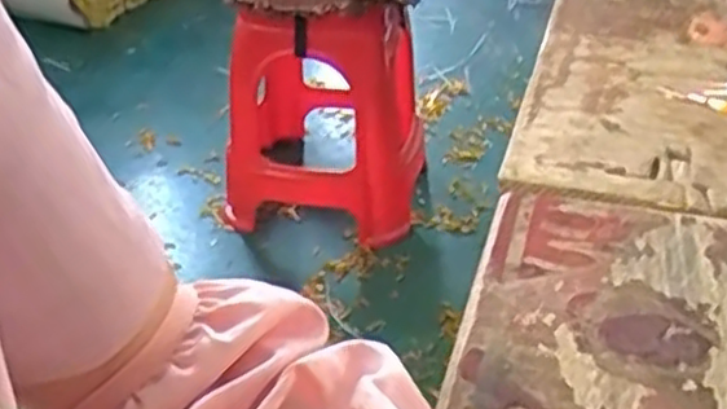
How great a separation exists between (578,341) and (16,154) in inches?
10.66

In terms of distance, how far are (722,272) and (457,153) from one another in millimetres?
1713

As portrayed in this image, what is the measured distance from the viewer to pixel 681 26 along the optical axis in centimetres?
74.8

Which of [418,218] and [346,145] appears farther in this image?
[346,145]

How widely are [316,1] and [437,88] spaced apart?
901mm

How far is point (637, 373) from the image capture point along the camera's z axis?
1.300ft

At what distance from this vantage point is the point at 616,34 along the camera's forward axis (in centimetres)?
73.7

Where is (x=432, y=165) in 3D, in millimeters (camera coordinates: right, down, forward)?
(160, -91, 2023)

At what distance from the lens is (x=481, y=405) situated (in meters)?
0.38

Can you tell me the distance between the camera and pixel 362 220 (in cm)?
181.5

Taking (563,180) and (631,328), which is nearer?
(631,328)

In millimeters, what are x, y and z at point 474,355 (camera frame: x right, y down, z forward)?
(52, 70, 407)

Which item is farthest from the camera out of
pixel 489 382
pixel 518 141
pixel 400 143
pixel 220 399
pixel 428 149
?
pixel 428 149

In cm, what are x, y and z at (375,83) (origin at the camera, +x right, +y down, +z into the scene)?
(2.4, -22.9, 166.1)

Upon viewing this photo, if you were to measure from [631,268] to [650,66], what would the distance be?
0.886 feet

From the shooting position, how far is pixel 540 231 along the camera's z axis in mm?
492

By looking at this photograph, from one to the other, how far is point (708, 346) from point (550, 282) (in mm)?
83

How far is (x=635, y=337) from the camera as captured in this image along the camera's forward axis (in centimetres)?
41.7

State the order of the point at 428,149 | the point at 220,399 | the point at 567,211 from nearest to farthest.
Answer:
1. the point at 220,399
2. the point at 567,211
3. the point at 428,149

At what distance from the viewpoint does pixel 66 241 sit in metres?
0.27

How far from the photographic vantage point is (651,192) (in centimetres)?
52.4

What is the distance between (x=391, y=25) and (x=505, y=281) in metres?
1.28
